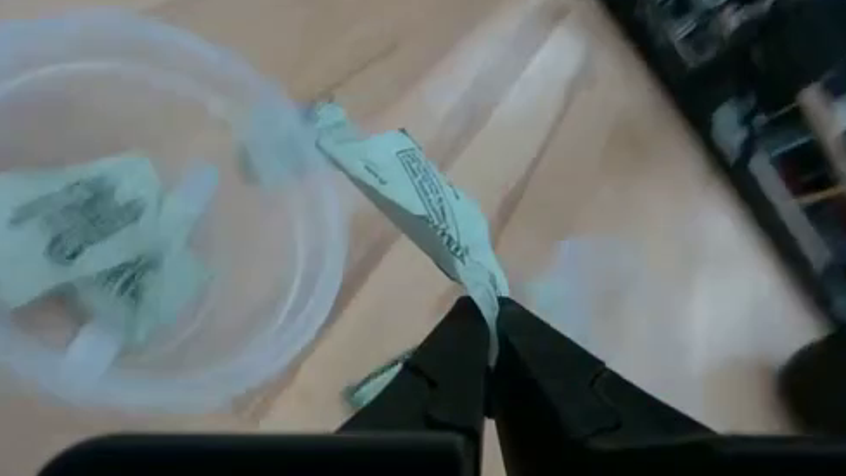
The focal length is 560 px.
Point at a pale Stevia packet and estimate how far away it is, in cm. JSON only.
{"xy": [57, 222], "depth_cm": 15.8}
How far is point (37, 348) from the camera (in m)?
0.154
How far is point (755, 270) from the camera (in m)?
0.591
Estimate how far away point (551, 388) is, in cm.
6.8
